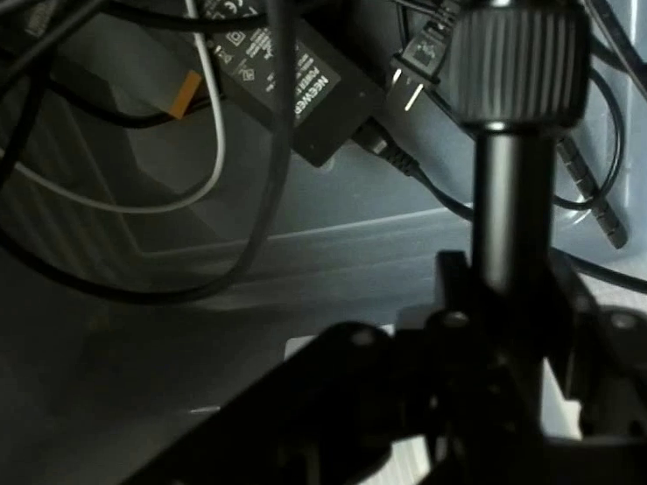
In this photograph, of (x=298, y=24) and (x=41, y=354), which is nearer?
(x=298, y=24)

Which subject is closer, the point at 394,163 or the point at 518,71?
the point at 518,71

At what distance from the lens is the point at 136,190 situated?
353mm

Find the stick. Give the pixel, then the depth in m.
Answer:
[511, 205], 0.143 m

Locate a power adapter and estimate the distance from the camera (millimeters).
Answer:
[329,110], 285 millimeters

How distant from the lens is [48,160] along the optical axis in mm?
347

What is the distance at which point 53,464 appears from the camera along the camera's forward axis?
1.092ft

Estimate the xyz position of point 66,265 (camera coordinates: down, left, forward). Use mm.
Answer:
(13, 144, 377)

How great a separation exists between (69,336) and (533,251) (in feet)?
1.00

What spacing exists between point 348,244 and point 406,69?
4.31 inches

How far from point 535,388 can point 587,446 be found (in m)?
0.06

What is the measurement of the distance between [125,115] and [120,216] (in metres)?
0.06

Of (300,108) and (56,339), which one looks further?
(56,339)

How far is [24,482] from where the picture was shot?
0.33 meters

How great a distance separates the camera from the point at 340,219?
13.49 inches

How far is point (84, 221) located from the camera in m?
0.37

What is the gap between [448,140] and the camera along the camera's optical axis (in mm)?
317

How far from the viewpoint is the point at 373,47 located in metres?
0.29

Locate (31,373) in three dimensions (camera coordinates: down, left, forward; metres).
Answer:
(0.068, 0.152, 0.353)
